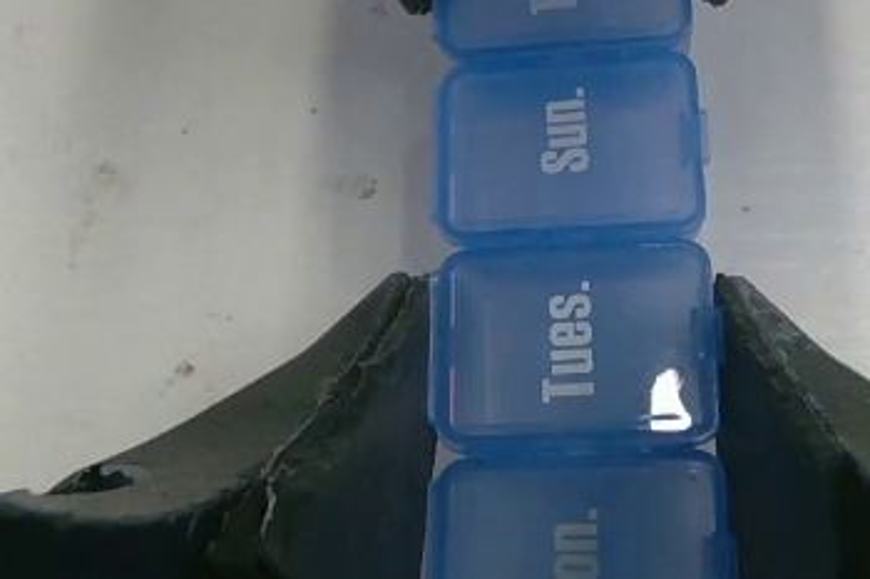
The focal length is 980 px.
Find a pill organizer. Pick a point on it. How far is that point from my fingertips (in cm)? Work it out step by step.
Where the fingertips would meet: pixel (578, 302), depth ≈ 14.9 cm
Pill organizer: pixel (580, 572), depth ≈ 12.3 cm
Forward = object depth - fingertip depth = 12.3 - 14.9 = -2.6 cm
Right of the fingertips ≈ 0.0 cm
Down from the fingertips ≈ 3.1 cm
Distance = √(forward² + right² + down²) = √((-2.6)² + 0.0² + 3.1²) = 4.0 cm
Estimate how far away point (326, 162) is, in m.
0.176
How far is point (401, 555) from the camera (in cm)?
11.4
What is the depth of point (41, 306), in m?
0.171
